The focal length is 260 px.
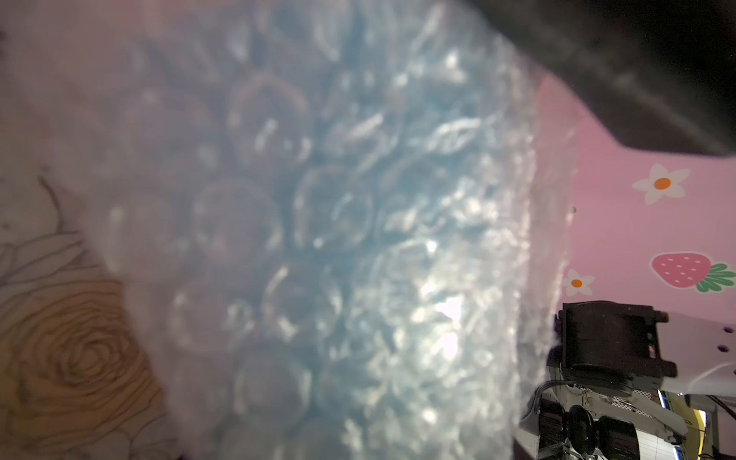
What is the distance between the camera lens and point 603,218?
17.14 inches

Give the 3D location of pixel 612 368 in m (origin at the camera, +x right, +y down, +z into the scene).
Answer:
(0.201, 0.099, 0.205)

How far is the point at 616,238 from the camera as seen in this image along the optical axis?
43.5 centimetres

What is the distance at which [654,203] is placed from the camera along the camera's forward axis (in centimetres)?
39.8

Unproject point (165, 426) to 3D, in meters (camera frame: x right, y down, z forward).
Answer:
(-0.056, 0.051, 0.073)

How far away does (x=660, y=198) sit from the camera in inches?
15.46

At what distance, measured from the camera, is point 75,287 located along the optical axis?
6.1 centimetres

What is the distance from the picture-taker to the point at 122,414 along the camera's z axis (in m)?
0.07

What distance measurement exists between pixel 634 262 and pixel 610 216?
0.08 meters

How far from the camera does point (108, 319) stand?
0.07 meters

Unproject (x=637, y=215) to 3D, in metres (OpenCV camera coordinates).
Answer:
(0.444, -0.032, 0.412)

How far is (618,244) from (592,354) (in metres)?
0.34

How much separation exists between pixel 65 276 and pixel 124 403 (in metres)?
0.03

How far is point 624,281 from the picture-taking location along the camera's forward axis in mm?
449

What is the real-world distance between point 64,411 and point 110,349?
13mm

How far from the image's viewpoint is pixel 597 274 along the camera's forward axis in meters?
0.47

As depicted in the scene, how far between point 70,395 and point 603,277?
65.0 centimetres
